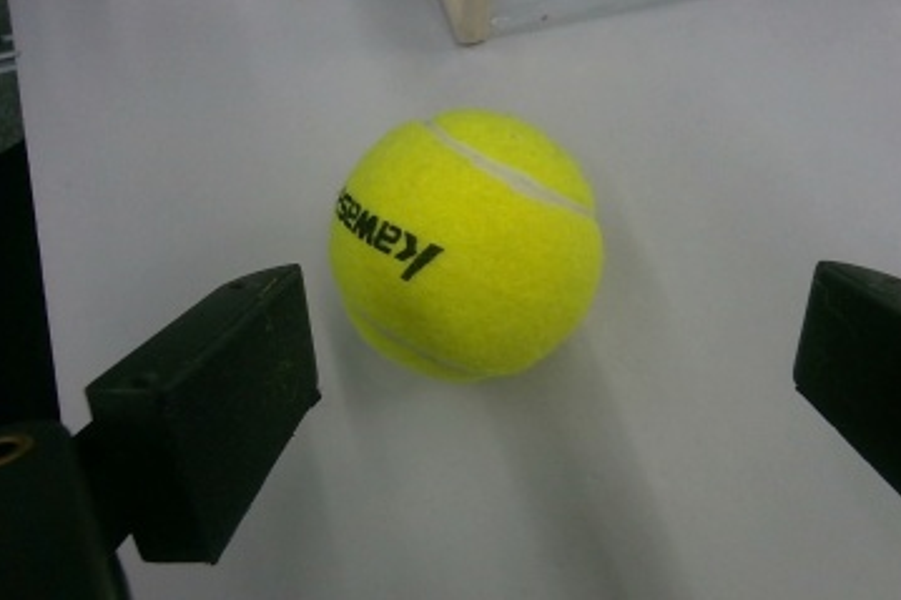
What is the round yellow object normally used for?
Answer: Playing tennis
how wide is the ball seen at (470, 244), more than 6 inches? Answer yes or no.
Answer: no
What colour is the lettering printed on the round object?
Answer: Black
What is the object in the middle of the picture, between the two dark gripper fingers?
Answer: It is a tennis ball.
